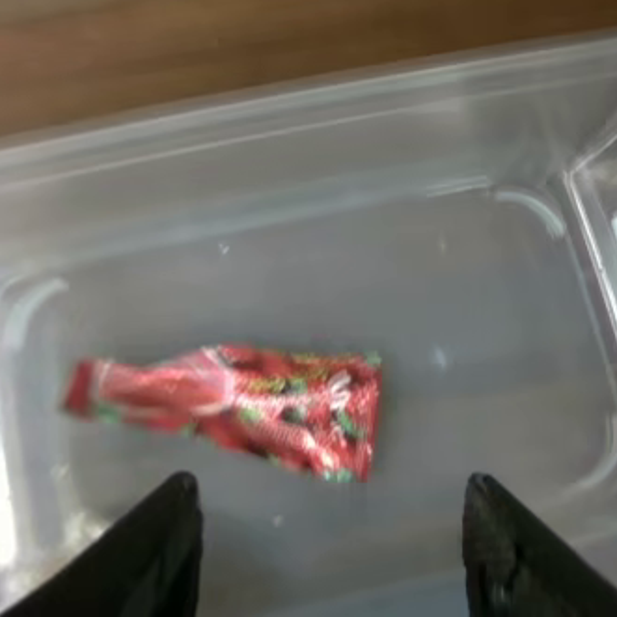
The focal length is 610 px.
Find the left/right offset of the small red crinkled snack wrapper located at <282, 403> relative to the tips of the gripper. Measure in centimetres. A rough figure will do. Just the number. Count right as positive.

-2

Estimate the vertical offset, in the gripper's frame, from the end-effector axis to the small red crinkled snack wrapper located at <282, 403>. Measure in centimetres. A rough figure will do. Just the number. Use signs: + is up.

-9

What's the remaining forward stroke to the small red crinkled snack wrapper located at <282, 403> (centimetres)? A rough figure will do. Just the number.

15

